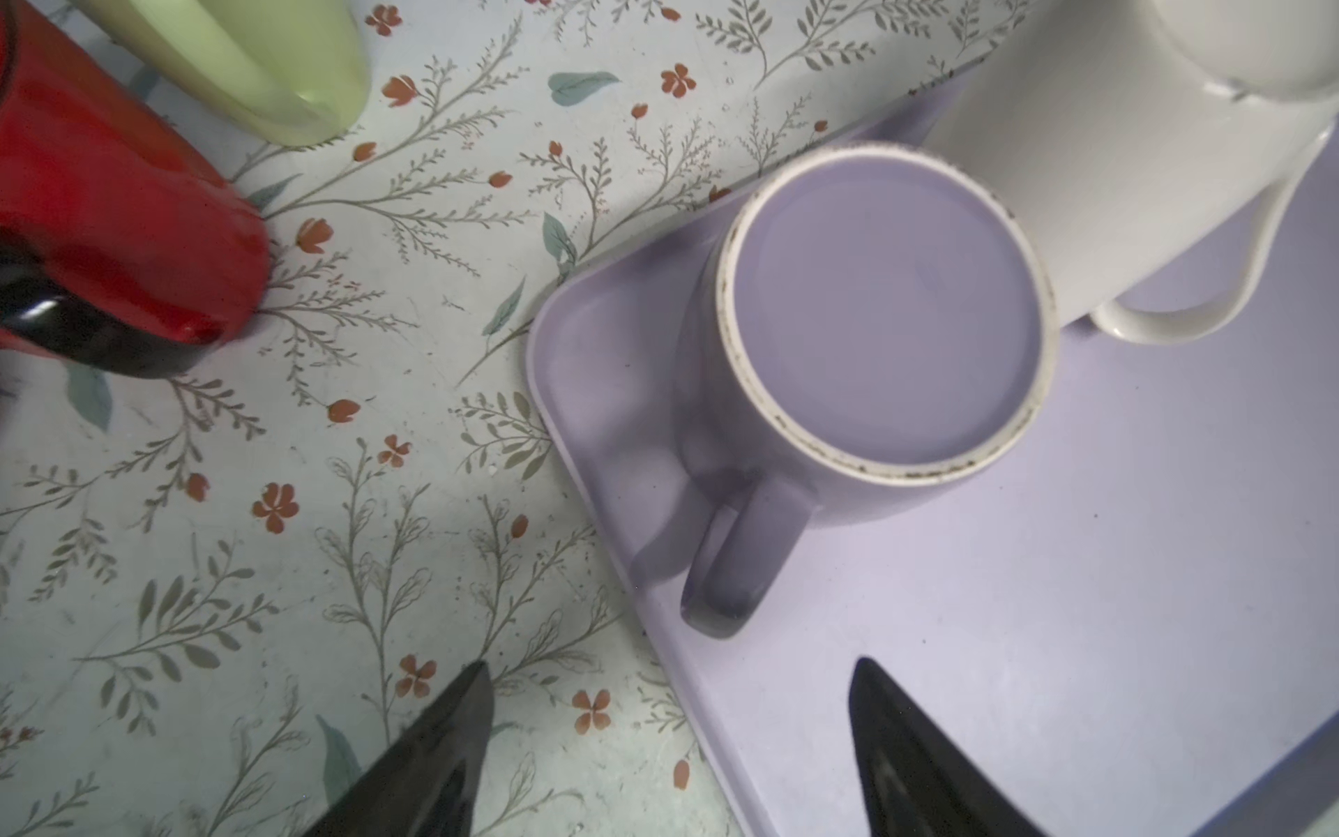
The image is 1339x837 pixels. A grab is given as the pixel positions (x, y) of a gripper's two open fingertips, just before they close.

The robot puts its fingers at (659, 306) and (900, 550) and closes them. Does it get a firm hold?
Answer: Yes

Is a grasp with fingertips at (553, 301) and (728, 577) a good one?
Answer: No

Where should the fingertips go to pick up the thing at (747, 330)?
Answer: [[684, 266], [905, 543]]

